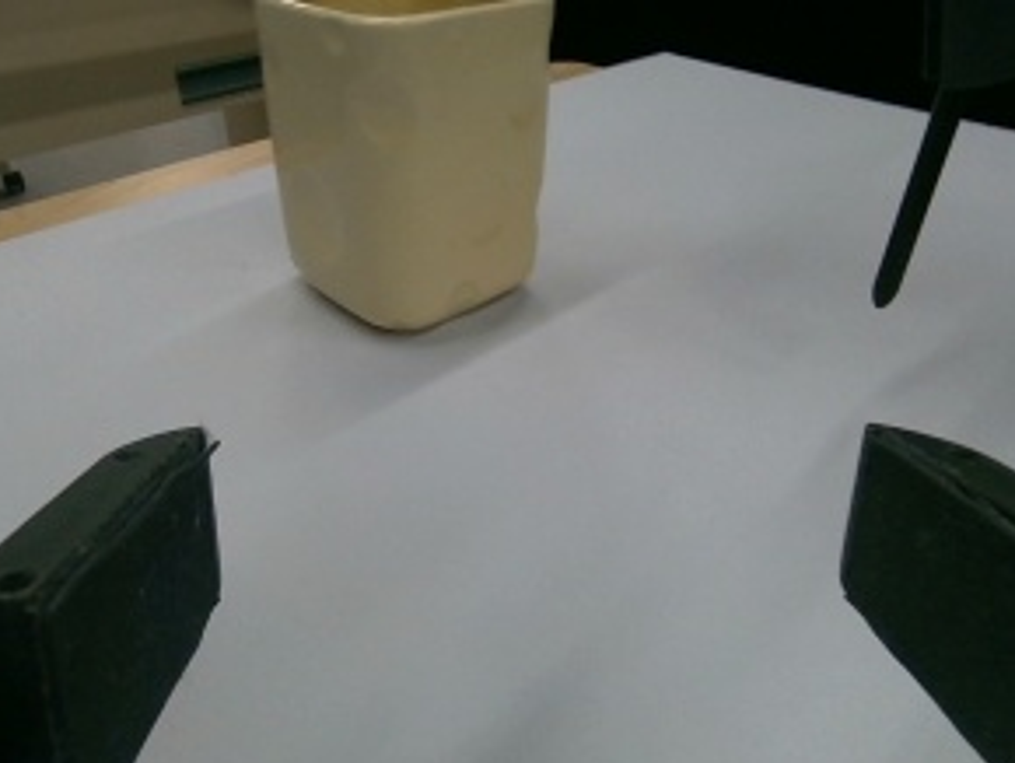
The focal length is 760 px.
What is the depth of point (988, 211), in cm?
37.4
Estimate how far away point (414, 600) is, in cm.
19.1
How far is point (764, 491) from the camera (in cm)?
22.1
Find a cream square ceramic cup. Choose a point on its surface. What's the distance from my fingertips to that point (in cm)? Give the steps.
Where the fingertips would meet: pixel (513, 471), depth: about 11.4 cm
Cream square ceramic cup: pixel (404, 78), depth: about 22.2 cm
Ahead = object depth - fingertip depth = 22.2 - 11.4 = 10.8 cm
Right of the fingertips: about -2.3 cm
Down from the fingertips: about -10.8 cm
Total distance = sqrt(ahead^2 + right^2 + down^2) = sqrt(10.8^2 + (-2.3)^2 + (-10.8)^2) = 15.4 cm
